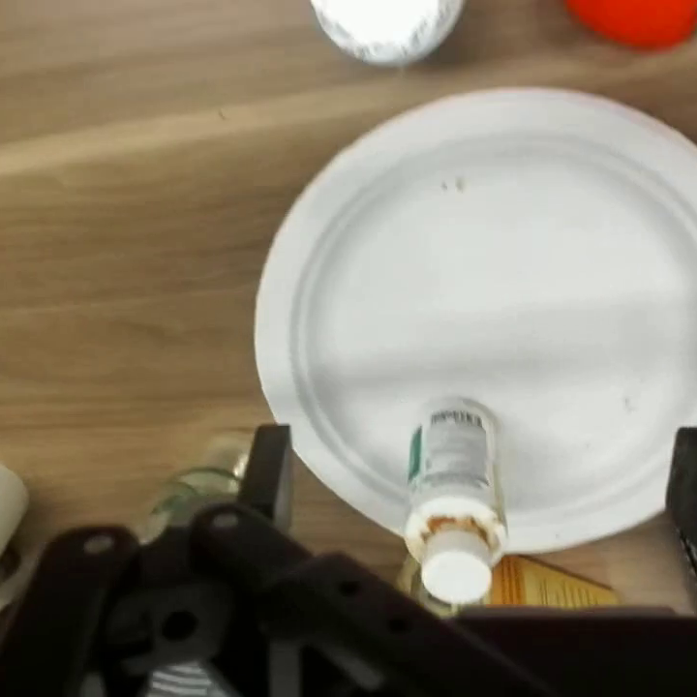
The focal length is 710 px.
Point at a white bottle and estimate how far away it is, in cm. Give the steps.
Pixel: (456, 521)
Edge pixels: (410, 500), (500, 500)
Span in the image = 500 - 410 = 90 px
Physical span: about 3.6 cm
Distance from the camera = focal length * physical span / span in the image = 710 * 3.6 / 90 = 28.4 cm
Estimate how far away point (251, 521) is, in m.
0.114
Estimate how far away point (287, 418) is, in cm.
33.6
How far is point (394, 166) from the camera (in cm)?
28.4
